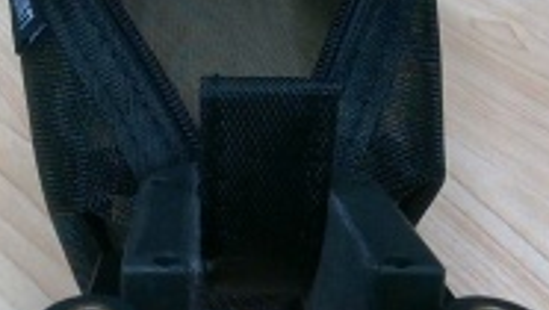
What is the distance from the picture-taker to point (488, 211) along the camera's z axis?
0.185 m

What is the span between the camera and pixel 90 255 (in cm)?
9.3

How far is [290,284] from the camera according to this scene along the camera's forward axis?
0.096 m

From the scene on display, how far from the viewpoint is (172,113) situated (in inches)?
3.56

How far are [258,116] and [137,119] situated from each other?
0.061ft

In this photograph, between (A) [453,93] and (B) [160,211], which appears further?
(A) [453,93]

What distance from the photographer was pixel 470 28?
23.7 cm

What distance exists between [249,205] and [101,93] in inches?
1.06

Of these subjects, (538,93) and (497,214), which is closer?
(497,214)

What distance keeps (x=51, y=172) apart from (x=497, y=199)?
136 mm

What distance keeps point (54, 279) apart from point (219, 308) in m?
0.060

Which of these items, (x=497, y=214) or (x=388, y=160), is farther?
(x=497, y=214)

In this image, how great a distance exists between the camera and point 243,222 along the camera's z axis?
0.292 feet

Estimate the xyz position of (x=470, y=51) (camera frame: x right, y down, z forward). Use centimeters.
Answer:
(6.5, -3.5, 22.9)

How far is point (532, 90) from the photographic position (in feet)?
0.721

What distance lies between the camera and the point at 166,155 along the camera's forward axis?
0.090 m

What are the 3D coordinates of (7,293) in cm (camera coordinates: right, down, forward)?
(-6.7, 3.5, 15.1)

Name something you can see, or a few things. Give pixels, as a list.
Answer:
- black mesh zip pouch (231, 60)
